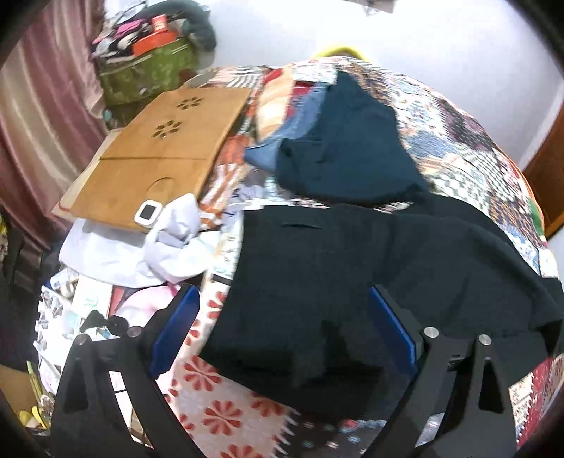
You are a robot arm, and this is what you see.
What's the depth to point (348, 78)? Answer in a sentence. -> The z-distance from the camera to point (348, 78) is 37.6 cm.
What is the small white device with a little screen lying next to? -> A crumpled white cloth
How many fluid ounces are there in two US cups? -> 16 fluid ounces
What depth would a depth sensor at the camera report for the spot located at (159, 155)? Answer in a sentence. -> The photo places the spot located at (159, 155) at a depth of 38.2 cm.
Depth order question: does point (392, 245) come after the folded dark teal garment located at (353, 152) going away from the camera? -> no
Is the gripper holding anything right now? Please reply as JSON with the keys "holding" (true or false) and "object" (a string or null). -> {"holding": false, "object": null}
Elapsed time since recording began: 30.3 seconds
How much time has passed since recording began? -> 30.3 seconds
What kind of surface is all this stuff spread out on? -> The things are spread over a surface covered with colourful patterned fabrics.
